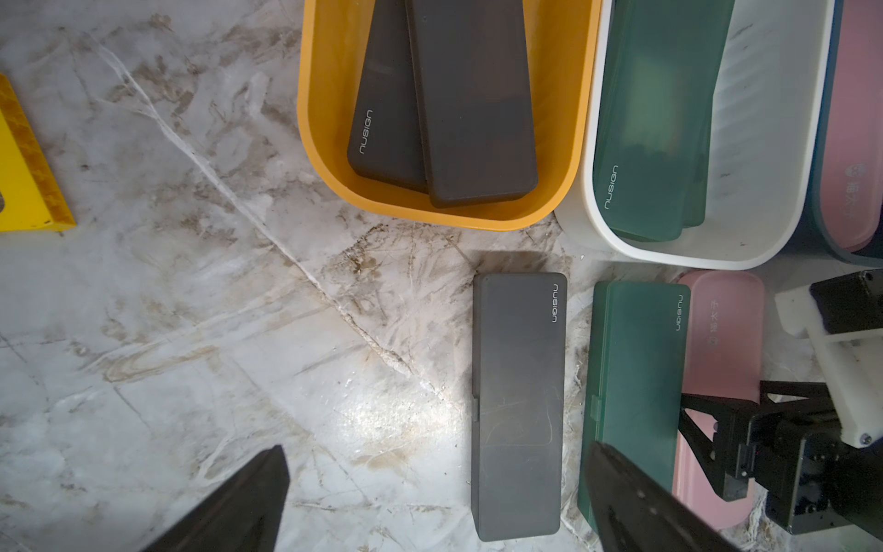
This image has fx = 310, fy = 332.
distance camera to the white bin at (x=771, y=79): 22.5 cm
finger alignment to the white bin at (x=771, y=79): right by 24.3 cm; up by 11.3 cm
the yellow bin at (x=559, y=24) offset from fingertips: right by 8.4 cm; up by 14.3 cm; forward by 20.3 cm
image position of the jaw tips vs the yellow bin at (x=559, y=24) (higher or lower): lower
